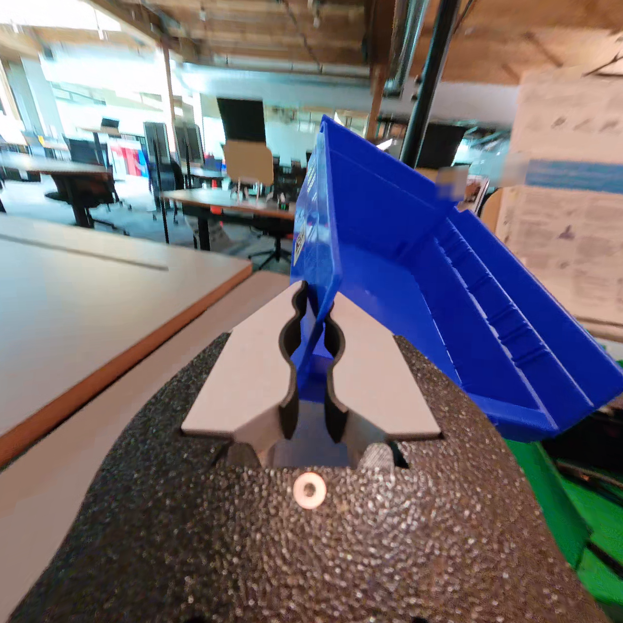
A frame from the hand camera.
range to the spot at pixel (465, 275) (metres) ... 0.295
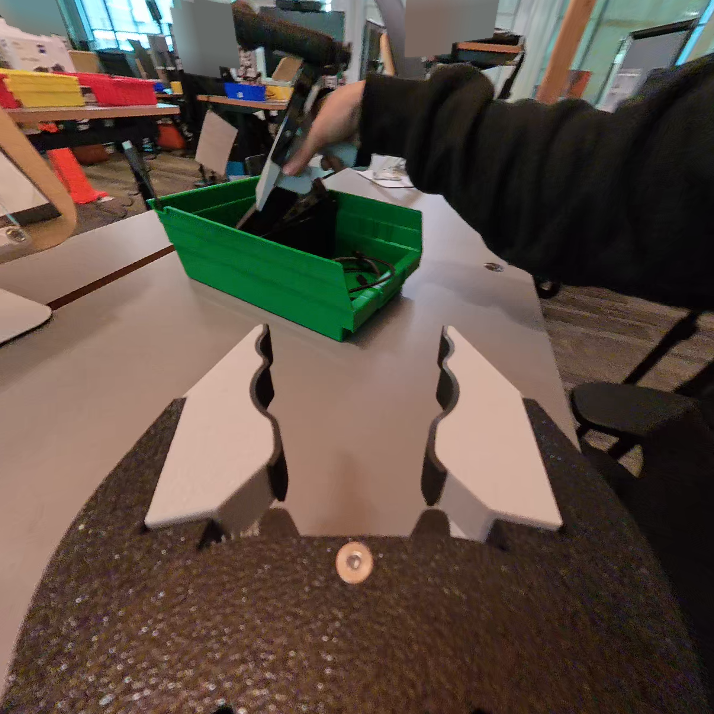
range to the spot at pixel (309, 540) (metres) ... 0.053
